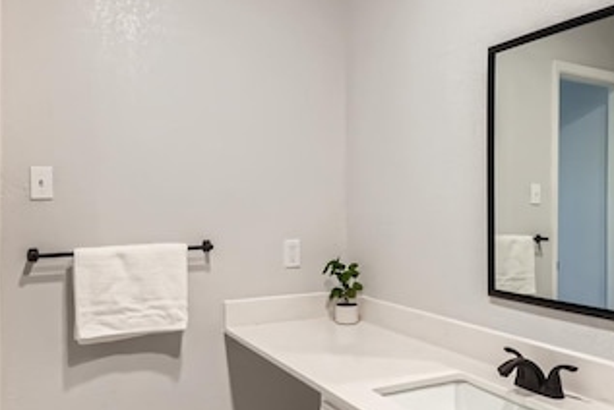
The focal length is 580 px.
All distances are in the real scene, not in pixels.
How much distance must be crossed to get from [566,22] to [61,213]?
66.8 inches

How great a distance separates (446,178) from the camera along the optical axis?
1948 mm

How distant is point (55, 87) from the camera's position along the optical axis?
2.01 meters

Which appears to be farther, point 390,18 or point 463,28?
point 390,18

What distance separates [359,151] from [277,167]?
35 cm

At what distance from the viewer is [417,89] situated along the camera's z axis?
208 cm

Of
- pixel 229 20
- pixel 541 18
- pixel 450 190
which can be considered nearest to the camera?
pixel 541 18

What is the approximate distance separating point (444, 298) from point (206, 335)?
3.04 feet

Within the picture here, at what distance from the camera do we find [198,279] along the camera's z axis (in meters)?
2.24

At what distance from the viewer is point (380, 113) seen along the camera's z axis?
89.8 inches

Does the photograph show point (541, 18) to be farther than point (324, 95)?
No

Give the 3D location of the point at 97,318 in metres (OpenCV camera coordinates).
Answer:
(-0.70, 0.38, 1.98)

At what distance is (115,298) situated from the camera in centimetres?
201

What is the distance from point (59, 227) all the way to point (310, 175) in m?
0.99

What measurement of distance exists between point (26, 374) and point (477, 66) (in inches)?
70.9

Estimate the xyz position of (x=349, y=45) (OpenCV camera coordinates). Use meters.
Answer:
(0.19, -0.69, 2.49)

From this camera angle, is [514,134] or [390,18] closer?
[514,134]

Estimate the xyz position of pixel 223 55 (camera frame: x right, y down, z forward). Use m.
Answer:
(-0.32, -0.59, 2.27)

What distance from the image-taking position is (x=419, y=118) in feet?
6.80

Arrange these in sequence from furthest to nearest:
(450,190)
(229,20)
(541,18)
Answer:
1. (229,20)
2. (450,190)
3. (541,18)

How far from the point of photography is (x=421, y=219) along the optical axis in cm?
207

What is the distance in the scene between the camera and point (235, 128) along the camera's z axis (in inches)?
90.4

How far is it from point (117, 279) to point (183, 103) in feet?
2.27
